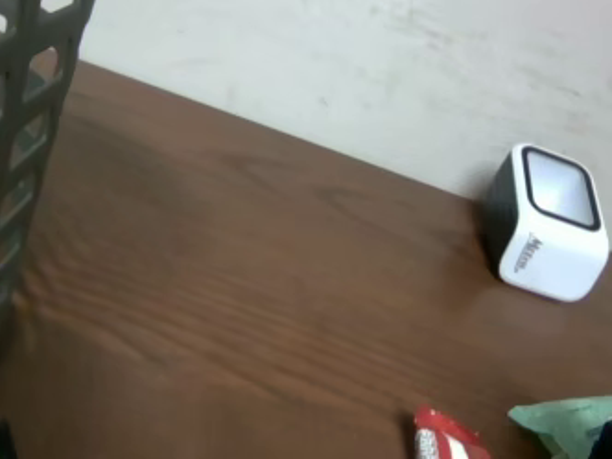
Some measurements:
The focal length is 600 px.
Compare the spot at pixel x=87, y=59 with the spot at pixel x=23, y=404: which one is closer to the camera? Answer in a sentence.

It's the spot at pixel x=23, y=404.

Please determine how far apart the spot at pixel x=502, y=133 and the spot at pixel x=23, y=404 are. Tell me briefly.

Straight line: 19.3 in.

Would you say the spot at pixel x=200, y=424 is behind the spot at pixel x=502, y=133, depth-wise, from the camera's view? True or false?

false

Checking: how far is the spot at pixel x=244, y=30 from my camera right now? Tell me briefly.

Approximately 22.0 in.

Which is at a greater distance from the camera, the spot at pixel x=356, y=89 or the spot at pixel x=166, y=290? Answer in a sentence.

The spot at pixel x=356, y=89 is more distant.

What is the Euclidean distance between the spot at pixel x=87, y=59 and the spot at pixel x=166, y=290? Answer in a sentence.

The distance is about 12.9 in.

